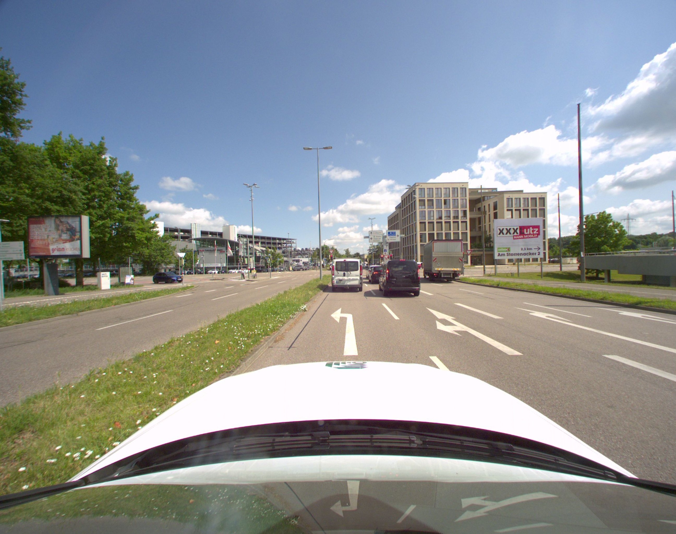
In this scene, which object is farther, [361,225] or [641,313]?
[361,225]

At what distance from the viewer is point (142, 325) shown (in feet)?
24.0

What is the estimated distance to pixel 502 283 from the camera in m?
17.8

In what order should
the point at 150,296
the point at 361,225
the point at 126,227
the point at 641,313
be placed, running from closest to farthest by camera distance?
1. the point at 641,313
2. the point at 150,296
3. the point at 126,227
4. the point at 361,225

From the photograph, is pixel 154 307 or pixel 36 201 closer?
pixel 154 307

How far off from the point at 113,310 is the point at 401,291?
1317cm

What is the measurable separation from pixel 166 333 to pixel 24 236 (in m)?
26.9

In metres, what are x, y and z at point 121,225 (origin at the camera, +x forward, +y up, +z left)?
(26.14, 4.11, 22.82)

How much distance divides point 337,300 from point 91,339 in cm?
794

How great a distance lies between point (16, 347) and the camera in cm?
563

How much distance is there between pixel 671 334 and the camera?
210 inches

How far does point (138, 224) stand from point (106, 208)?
135 inches

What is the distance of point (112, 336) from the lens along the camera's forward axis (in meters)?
6.12

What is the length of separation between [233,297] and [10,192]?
17.5 metres

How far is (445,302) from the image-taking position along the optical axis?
1065 centimetres

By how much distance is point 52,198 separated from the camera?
63.0 feet

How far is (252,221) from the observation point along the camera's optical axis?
3873cm

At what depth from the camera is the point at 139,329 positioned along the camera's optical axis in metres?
6.92

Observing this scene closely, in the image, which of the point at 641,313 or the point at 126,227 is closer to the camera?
the point at 641,313

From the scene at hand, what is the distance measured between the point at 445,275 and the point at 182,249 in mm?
66522

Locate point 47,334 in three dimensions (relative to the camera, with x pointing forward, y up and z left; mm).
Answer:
(6867, -1839, 8003)

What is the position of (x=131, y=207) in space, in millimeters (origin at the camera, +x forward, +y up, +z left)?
(30251, 6798, 25286)

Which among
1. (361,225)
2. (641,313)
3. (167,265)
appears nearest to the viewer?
(641,313)
